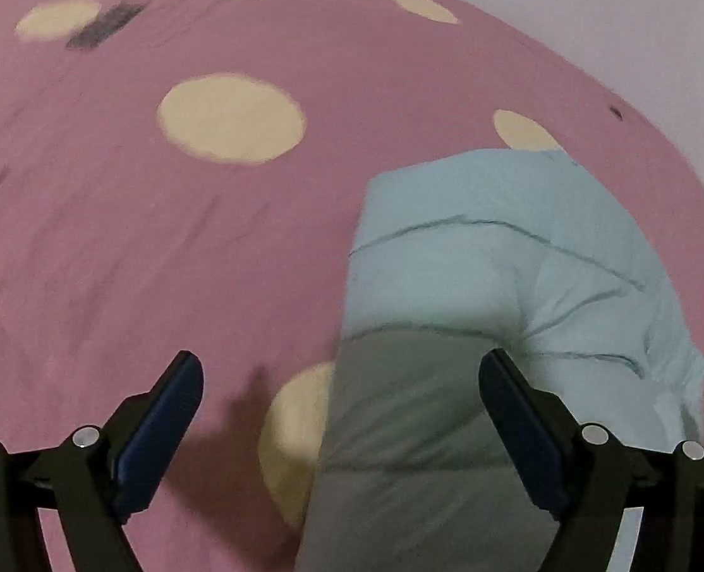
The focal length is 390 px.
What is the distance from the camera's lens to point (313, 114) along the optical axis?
0.848ft

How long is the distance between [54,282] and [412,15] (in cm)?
48.7

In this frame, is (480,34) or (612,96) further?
(612,96)

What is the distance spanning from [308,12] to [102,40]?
21.5cm

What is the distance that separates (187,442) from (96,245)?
0.106 metres

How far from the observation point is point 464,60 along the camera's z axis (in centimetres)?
38.1

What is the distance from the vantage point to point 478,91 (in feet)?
1.155

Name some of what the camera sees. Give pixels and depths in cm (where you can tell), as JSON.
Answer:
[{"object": "pale blue quilted jacket", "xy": [500, 249]}, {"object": "pink bed sheet", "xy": [90, 224], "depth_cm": 16.8}]

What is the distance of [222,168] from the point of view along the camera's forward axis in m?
0.212

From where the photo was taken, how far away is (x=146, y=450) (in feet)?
0.232

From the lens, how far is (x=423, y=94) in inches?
12.38

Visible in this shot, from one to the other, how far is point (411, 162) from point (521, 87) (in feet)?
0.847

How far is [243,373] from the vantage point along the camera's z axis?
0.530 ft

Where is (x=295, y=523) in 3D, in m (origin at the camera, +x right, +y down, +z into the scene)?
(-0.022, 0.096, 0.136)

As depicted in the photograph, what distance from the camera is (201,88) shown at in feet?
0.792

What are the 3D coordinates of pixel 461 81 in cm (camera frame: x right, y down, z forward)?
(11.5, -20.8, 35.3)

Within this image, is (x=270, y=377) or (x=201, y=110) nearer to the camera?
(x=270, y=377)

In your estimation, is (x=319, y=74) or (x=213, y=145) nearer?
(x=213, y=145)
